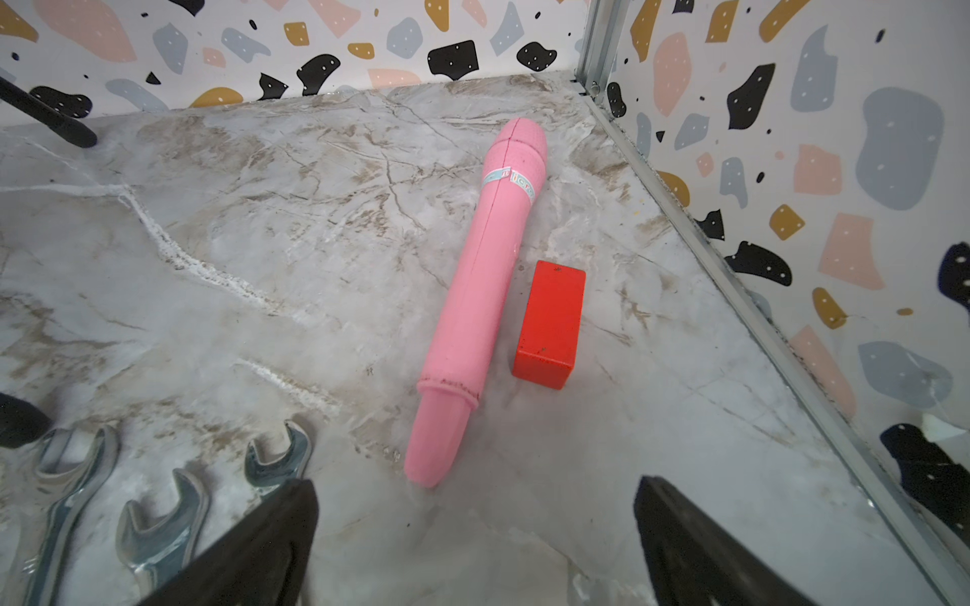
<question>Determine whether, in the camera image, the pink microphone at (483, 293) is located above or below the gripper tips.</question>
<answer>In the camera image, the pink microphone at (483, 293) is above the gripper tips.</answer>
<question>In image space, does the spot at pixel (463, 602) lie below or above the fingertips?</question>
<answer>The spot at pixel (463, 602) appears below the fingertips in the camera image.</answer>
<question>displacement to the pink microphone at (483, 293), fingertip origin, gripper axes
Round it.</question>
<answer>My fingers reach the pink microphone at (483, 293) once I move 0cm right, 1cm up and 10cm forward.</answer>
